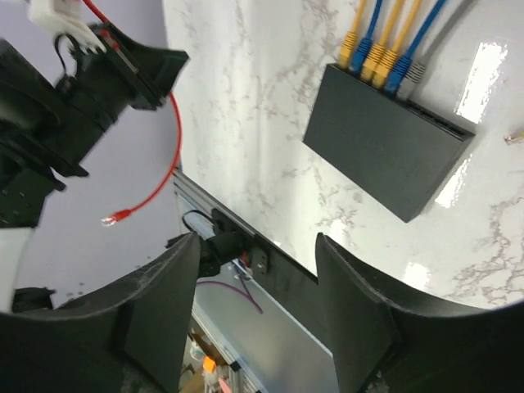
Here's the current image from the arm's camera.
From the tips of the fingers, how far is it to the yellow plug at (388, 60), in centimetres?
24.1 cm
What's the sideways correction so the jaws line up with the black switch box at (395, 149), in centimetres?
13.3 cm to the right
The black switch box — depth, in centimetres?
30.7 cm
